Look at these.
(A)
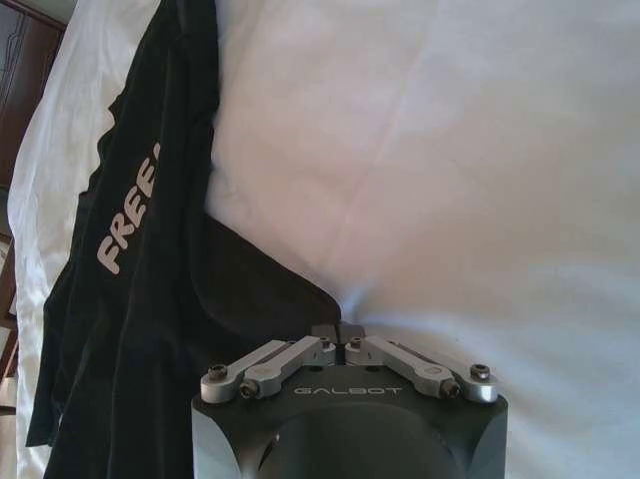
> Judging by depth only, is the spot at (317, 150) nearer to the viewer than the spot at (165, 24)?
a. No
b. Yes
b
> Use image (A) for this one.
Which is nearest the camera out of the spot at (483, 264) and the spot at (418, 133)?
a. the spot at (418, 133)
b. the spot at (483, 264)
b
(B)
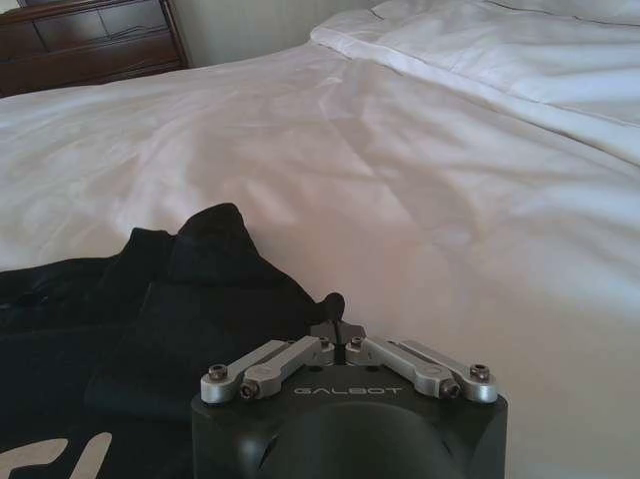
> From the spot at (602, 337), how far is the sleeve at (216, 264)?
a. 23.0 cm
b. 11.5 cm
a
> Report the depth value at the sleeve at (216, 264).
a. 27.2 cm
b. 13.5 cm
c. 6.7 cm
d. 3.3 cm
a
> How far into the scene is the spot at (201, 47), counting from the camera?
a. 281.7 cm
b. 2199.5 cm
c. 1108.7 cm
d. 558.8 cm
a
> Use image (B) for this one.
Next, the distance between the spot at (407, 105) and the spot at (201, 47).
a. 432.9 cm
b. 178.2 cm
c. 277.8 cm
c
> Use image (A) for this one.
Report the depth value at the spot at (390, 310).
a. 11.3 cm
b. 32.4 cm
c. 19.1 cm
c
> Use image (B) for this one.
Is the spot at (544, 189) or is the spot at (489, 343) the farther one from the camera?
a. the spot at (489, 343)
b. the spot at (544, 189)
b
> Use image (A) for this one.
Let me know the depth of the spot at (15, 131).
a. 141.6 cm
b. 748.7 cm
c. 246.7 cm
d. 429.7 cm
c
